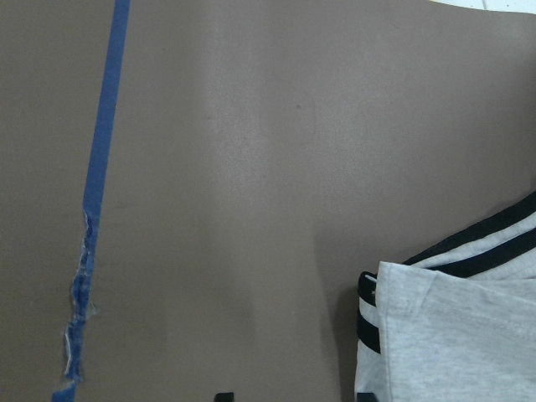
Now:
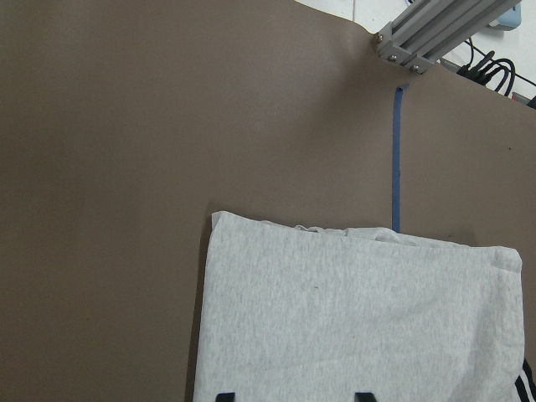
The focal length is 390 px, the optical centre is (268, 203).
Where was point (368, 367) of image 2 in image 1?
out of view
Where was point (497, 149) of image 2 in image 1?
out of view
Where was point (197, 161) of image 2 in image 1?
[405, 237]
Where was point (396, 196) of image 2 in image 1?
out of view
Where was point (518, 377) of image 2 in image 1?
out of view
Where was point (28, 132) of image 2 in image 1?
[213, 246]
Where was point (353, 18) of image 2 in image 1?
[485, 8]
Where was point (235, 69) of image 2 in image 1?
[415, 108]
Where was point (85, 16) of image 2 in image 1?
[240, 87]
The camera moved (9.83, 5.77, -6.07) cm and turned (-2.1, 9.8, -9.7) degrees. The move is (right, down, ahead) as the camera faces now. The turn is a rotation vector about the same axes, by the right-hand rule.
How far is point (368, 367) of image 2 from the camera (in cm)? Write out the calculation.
In image 1: out of view, so can't triangulate
Depth by eye ~ 33.8 cm
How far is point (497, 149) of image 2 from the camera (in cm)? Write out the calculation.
In image 1: out of view, so can't triangulate
Depth by eye ~ 48.5 cm
